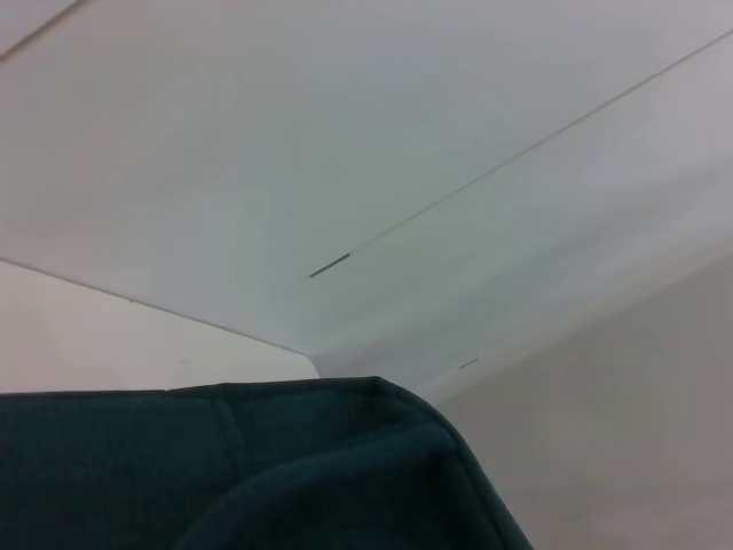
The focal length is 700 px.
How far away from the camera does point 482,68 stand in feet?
1.47

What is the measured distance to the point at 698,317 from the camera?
1.48 metres

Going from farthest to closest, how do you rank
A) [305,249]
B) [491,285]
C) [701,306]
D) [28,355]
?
[701,306] > [491,285] > [305,249] > [28,355]

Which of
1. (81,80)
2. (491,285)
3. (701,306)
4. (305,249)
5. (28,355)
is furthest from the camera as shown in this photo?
(701,306)

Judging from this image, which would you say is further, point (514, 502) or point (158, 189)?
point (514, 502)

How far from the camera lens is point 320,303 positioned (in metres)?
0.70

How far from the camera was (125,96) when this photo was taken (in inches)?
13.58

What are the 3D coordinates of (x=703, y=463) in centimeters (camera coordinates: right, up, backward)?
(69.4, -37.4, -142.0)

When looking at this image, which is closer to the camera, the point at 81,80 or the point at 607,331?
the point at 81,80

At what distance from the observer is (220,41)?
337 mm

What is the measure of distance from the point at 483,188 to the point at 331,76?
25.6 cm

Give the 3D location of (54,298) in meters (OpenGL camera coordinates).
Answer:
(-0.198, -0.013, -0.457)

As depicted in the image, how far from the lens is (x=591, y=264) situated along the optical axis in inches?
39.70

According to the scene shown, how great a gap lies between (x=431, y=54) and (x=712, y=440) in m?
1.30

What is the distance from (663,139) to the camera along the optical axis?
689mm

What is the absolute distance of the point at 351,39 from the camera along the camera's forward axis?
37.2cm

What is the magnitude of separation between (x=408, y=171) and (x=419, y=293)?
29.3cm

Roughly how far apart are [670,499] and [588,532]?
0.18 metres

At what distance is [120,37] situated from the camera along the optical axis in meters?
0.31

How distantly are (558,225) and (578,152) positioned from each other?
0.17 m

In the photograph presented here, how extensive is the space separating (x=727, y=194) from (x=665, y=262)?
276 mm

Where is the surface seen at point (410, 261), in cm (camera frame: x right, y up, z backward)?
(5.1, 1.7, -70.1)

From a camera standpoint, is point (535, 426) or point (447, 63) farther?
point (535, 426)
